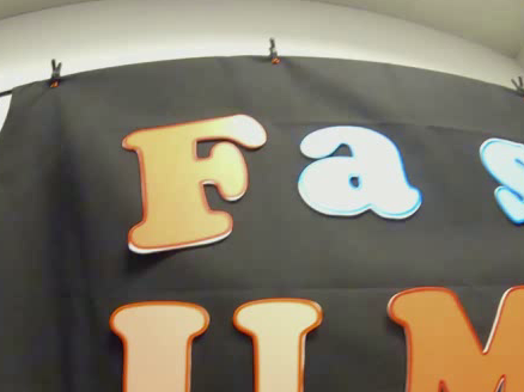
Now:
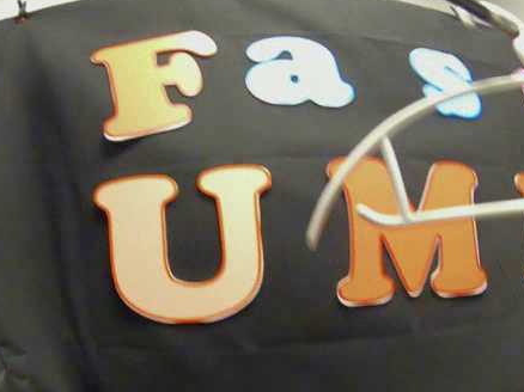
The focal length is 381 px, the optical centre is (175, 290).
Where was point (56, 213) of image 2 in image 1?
[68, 326]
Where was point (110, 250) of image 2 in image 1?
[124, 386]
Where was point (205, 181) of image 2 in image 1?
[242, 315]
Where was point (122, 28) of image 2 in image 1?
[161, 105]
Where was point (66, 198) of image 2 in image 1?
[80, 311]
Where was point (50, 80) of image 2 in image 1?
[76, 164]
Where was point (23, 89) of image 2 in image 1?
[46, 170]
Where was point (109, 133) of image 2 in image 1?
[135, 243]
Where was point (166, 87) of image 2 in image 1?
[205, 187]
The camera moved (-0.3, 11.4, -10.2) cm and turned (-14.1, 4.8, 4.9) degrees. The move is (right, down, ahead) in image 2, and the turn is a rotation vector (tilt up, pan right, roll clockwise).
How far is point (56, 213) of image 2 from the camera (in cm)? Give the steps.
Match in image 1: (68, 326)
Lens distortion: too large to triangulate
Depth by eye ≈ 77.9 cm
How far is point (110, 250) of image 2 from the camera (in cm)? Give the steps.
Match in image 1: (124, 386)
Lens distortion: too large to triangulate
Depth by eye ≈ 73.2 cm
